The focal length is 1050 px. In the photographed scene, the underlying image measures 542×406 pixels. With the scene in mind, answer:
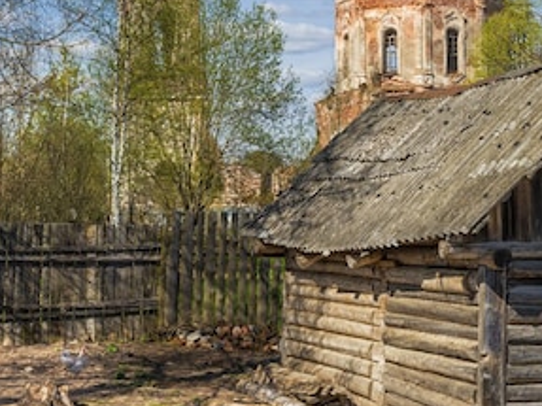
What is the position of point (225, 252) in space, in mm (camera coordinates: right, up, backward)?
(-838, -905, -19604)

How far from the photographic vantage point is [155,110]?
983 inches

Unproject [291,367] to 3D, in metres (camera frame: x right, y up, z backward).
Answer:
(0.31, -2.43, -15.75)

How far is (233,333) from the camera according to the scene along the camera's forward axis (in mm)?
18782

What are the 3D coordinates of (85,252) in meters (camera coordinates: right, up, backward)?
(-3.30, -0.87, -18.96)

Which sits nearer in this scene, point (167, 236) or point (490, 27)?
point (167, 236)

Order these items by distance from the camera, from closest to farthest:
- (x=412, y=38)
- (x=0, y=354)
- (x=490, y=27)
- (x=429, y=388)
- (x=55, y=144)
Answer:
(x=429, y=388), (x=0, y=354), (x=55, y=144), (x=490, y=27), (x=412, y=38)

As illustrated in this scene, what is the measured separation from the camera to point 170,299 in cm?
1947

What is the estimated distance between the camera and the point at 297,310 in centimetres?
1573

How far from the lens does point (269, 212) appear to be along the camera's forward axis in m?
16.6

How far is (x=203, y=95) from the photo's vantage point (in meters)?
25.7

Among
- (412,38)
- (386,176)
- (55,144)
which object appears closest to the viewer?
(386,176)

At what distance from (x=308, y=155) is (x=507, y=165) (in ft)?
56.8

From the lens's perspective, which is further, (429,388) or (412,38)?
(412,38)

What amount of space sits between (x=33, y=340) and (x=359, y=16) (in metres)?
30.6

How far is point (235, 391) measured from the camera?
1488 cm

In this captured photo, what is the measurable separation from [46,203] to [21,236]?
688cm

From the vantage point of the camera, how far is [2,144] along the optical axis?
78.8ft

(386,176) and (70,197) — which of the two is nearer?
(386,176)

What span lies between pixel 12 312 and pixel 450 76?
97.6 ft

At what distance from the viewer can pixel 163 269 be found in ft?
64.5

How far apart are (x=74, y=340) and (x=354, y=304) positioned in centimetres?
687

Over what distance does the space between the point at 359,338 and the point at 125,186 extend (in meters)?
12.7
